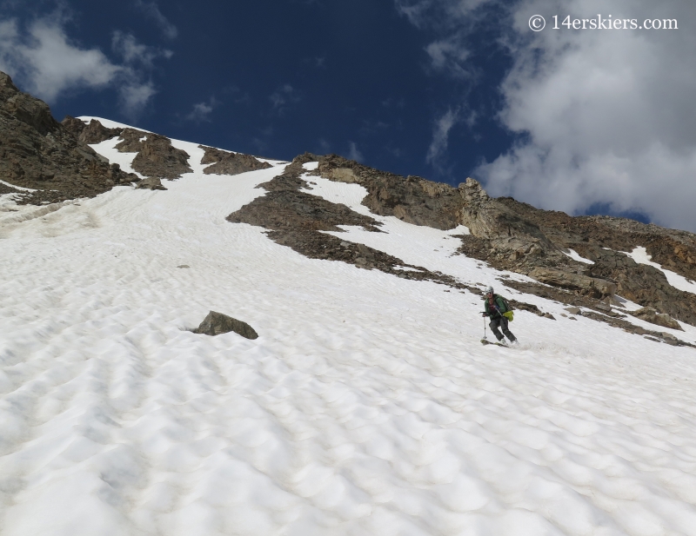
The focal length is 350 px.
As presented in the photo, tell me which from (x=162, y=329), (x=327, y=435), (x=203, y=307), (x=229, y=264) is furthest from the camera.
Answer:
(x=229, y=264)

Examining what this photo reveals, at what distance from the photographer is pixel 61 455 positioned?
2598 millimetres

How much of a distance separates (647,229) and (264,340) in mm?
65560

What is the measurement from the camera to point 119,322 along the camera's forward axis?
21.3 feet

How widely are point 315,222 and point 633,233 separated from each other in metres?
43.4

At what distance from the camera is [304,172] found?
49969 millimetres

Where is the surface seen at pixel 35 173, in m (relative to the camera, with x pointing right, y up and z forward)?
(-25.07, 7.60, 28.38)

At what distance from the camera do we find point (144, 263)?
14.0m

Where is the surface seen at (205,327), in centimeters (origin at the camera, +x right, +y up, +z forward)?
(-265, -110, 659)

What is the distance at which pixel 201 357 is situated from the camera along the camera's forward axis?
5.31 metres

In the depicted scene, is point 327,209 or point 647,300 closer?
point 647,300

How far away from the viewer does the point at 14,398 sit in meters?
3.38

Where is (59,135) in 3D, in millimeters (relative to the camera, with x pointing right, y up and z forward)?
(-31670, 14521, 38875)

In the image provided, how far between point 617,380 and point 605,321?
44.3 feet

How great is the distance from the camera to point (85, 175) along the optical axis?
111 feet

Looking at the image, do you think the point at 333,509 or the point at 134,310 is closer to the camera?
the point at 333,509

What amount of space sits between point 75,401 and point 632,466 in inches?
208

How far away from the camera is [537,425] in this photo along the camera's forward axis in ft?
13.0

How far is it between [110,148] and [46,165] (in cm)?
3664

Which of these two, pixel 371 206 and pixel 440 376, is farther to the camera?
pixel 371 206

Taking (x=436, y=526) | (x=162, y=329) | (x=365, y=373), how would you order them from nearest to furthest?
(x=436, y=526), (x=365, y=373), (x=162, y=329)

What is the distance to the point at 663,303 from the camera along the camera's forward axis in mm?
25438

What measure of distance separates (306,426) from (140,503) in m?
1.65
